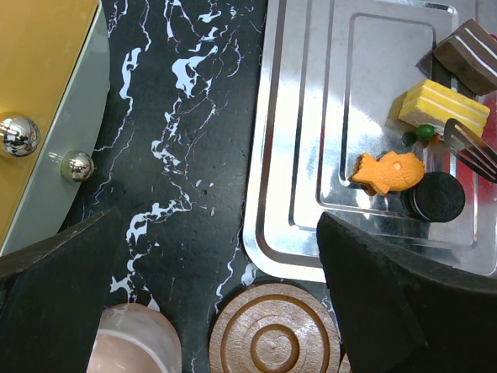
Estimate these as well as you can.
Q1. From the camera's view, which side of the gripper, left or right, is the same side the orange fish-shaped sweet is on?
A1. right

Q2. Suppose the picture is rotated 270 degrees clockwise. Is the orange fish-shaped sweet then in the top or bottom half?
A2. top

